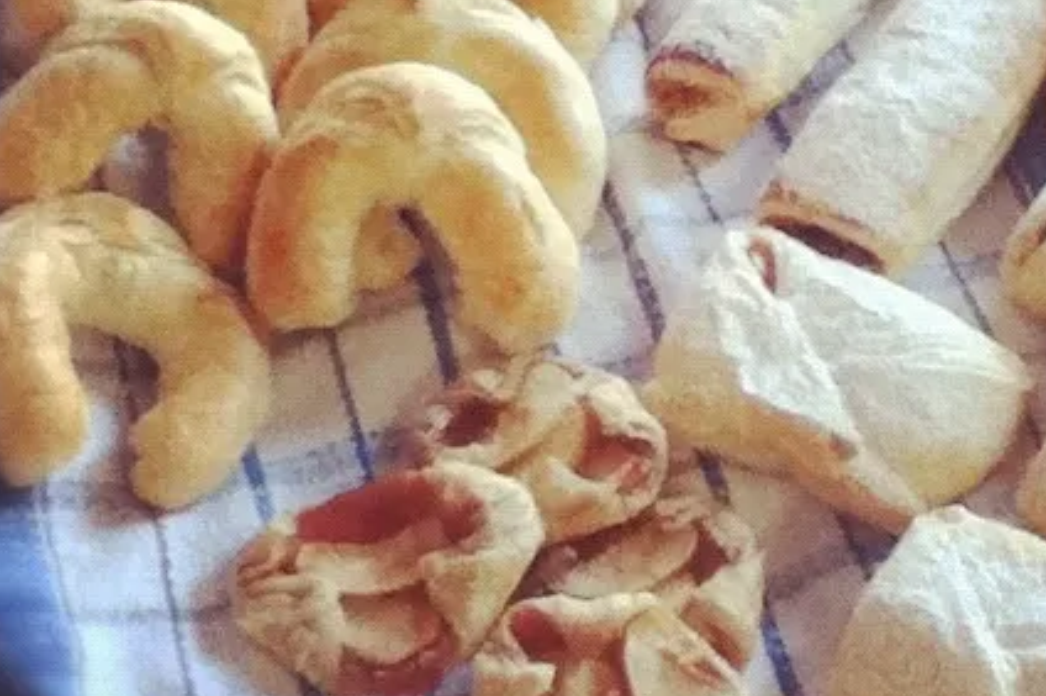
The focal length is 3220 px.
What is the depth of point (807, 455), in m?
0.731
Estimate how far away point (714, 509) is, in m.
0.731
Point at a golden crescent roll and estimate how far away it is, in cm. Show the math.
Position in the image: (418, 174)
Edges: (267, 171), (576, 245)
Size in pixels = √((576 - 267)² + (245 - 171)²) = 318 px
Real size ≈ 7.3 cm
Depth = focal length · real size / size in pixels = 3220 · 7.3 / 318 = 73.9 cm
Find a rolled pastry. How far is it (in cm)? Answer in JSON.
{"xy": [1027, 675], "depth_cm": 68.5}
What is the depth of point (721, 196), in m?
0.815
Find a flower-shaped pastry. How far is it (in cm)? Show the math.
Position in the image: (388, 578)
Edges: (250, 635), (536, 517)
Size in pixels = √((536 - 250)² + (635 - 517)²) = 309 px
Real size ≈ 6.8 cm
Depth = focal length · real size / size in pixels = 3220 · 6.8 / 309 = 70.9 cm
